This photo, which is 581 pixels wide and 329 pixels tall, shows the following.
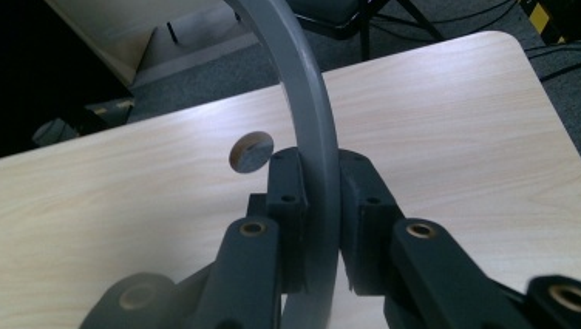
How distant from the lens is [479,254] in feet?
0.71

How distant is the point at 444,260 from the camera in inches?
2.40

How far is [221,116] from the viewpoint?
0.38m

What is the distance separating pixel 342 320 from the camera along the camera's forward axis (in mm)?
226

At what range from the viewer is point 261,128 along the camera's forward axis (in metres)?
0.35

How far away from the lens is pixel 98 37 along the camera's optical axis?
1.62 meters

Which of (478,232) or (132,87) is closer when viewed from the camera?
(478,232)

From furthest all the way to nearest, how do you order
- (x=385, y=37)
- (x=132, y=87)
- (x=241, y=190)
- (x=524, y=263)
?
1. (x=132, y=87)
2. (x=385, y=37)
3. (x=241, y=190)
4. (x=524, y=263)

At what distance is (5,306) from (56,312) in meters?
0.08

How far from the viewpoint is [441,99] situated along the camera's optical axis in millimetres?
284

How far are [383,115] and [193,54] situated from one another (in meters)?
1.65

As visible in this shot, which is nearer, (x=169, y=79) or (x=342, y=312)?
(x=342, y=312)

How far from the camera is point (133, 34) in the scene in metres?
1.60

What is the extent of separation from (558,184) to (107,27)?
184.0 cm

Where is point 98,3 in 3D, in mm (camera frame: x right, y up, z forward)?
(-862, 721, 1465)

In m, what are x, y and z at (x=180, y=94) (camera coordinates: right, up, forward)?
(-0.532, 0.335, 1.599)

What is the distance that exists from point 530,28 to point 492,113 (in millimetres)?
1106
